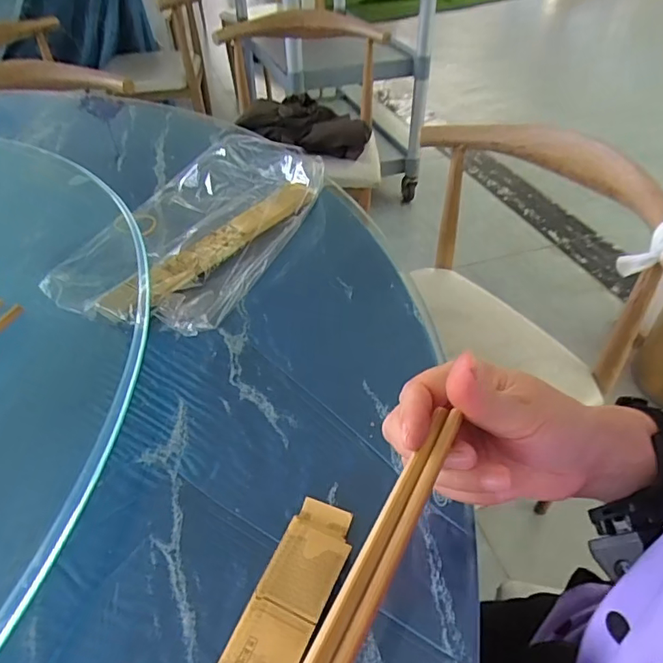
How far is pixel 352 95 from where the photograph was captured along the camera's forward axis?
2.483m

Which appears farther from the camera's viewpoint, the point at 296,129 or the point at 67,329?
the point at 296,129

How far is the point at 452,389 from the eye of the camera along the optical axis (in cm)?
23.6

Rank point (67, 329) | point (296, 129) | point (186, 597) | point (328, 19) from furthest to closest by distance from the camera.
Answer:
point (328, 19) → point (296, 129) → point (67, 329) → point (186, 597)

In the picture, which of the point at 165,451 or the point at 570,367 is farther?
the point at 570,367

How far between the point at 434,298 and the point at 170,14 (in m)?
2.092

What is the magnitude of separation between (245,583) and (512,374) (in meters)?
0.183

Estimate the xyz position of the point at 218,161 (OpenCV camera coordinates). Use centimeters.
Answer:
(-12.4, -18.6, 56.6)

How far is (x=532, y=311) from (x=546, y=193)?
27.37 inches

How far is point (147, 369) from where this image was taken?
0.403 meters

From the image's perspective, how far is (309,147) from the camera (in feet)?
4.405

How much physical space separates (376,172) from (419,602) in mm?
1177

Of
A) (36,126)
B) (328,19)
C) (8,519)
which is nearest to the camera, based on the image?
(8,519)

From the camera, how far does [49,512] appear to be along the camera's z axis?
319 millimetres

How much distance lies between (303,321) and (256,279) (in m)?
0.068

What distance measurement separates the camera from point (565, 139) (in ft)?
2.589

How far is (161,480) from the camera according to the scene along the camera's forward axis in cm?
33.0

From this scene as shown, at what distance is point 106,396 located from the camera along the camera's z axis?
1.233 ft

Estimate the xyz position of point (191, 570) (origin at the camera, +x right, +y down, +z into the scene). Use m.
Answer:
(-0.078, 0.134, 0.289)

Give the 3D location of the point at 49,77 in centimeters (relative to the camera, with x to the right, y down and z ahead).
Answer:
(-65.3, -58.7, 119.6)

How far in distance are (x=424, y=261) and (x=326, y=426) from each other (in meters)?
1.519

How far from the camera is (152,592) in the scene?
0.281 m
